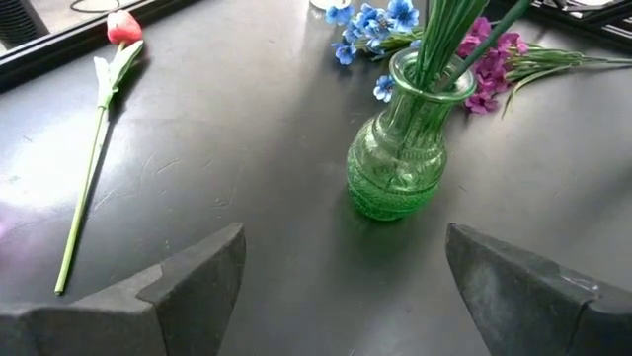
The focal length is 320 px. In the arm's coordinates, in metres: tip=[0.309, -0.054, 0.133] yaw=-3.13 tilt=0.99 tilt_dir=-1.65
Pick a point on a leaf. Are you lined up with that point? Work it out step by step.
Leaf: pixel (536, 75)
Where the gripper would land if lowered straight down: (308, 327)
Error right in the picture ≈ 0.295 m
Error up in the picture ≈ 0.308 m
Picture right, in the arm's axes = (cos(yaw), sin(yaw)) = (cos(-3.13), sin(-3.13)) = (-1.000, -0.012)
Picture up, in the arm's axes = (-sin(yaw), cos(yaw)) = (0.012, -1.000)
Move = error right · picture right + error up · picture up = 0.295 · (-1.000, -0.012) + 0.308 · (0.012, -1.000) = (-0.291, -0.312) m
Target = tip + move = (0.309, -0.054) + (-0.291, -0.312) = (0.018, -0.366) m
Length of the move = √((-0.291)² + (-0.312)²) = 0.427 m
Lined up (within 0.02 m)? 0.427 ≥ 0.02, so no
